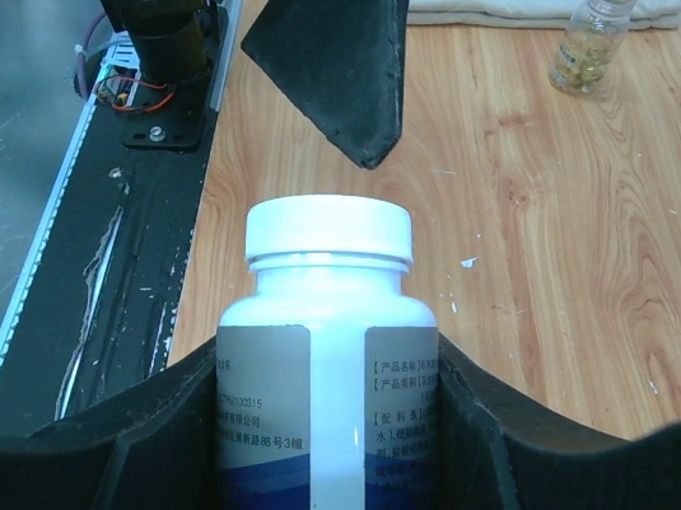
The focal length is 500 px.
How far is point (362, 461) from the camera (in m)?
0.089
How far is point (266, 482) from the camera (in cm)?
9.0
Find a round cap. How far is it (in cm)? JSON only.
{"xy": [308, 223], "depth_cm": 9.8}
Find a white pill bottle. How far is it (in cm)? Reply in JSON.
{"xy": [327, 422], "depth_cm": 8.8}
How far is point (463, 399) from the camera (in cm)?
9.0
